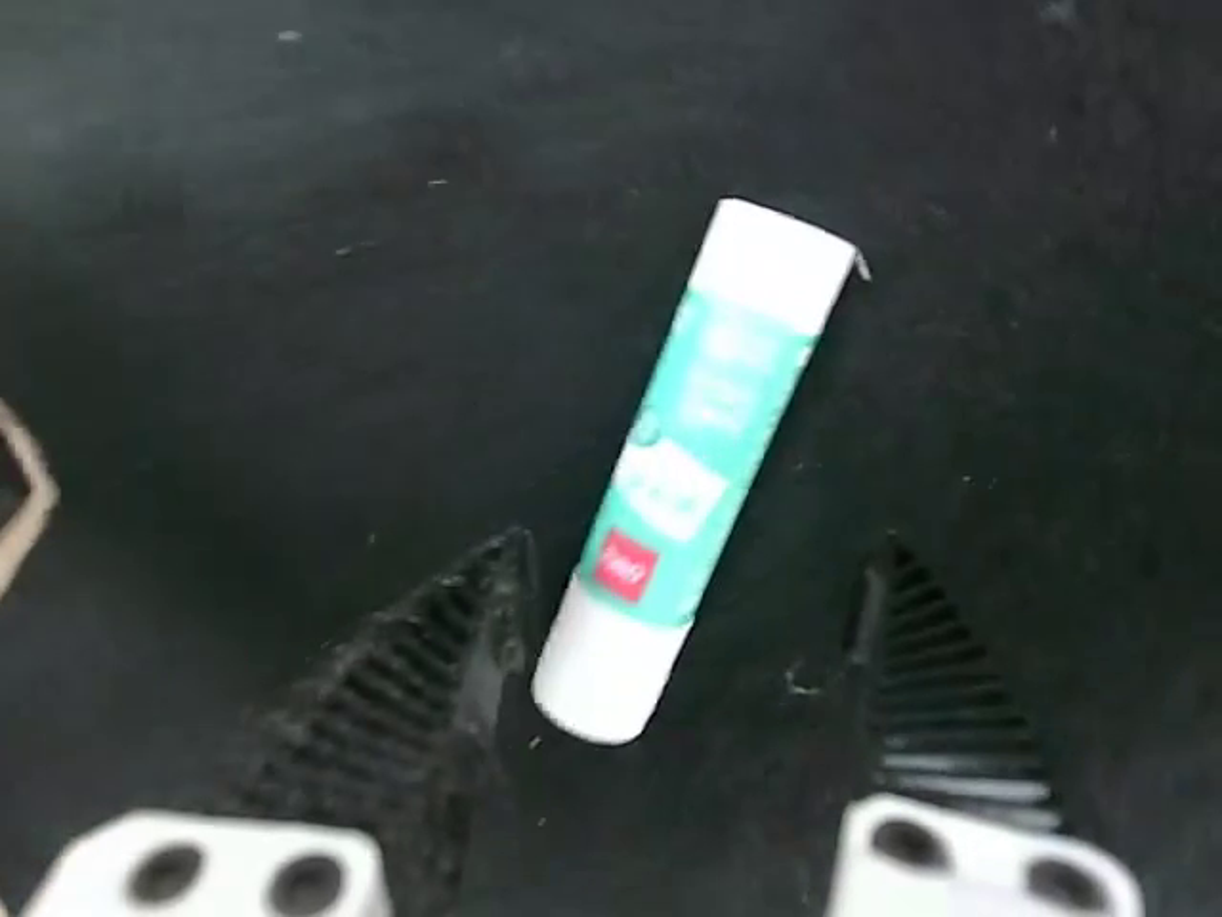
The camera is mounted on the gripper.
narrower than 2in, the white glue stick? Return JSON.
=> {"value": true}
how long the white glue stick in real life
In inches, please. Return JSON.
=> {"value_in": 3.4}
